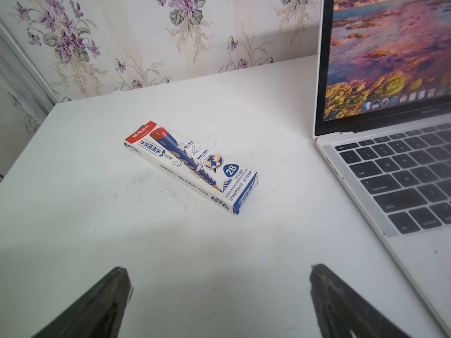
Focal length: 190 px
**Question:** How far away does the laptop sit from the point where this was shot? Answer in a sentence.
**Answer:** In camera coordinates, the laptop has a depth of 23.1 cm.

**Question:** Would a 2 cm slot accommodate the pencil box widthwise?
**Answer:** no

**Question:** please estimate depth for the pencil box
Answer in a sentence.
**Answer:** The camera sees the pencil box at a depth of 20.7 cm.

